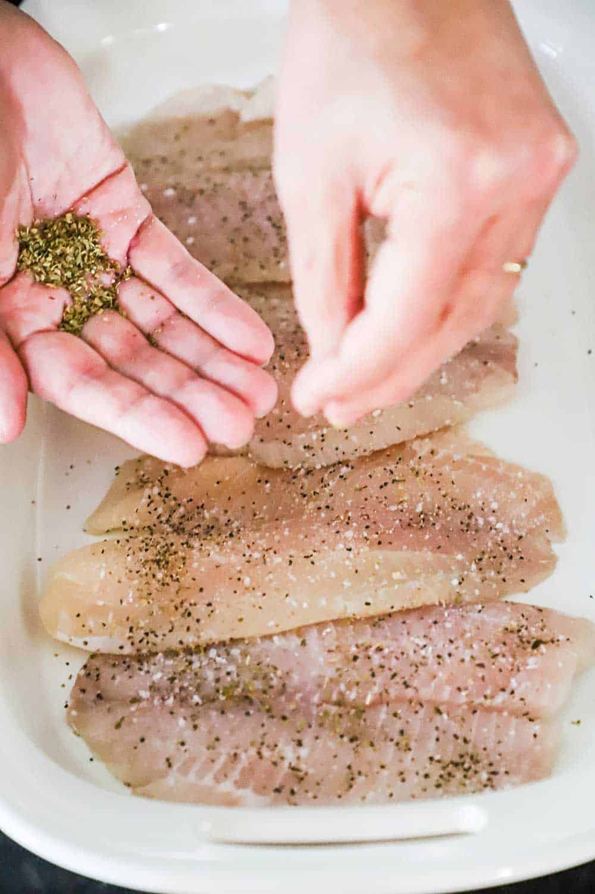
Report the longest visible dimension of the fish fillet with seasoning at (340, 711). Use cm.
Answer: 17.5
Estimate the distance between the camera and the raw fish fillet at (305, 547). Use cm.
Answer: 39.7
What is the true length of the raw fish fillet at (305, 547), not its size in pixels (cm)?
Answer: 18.6
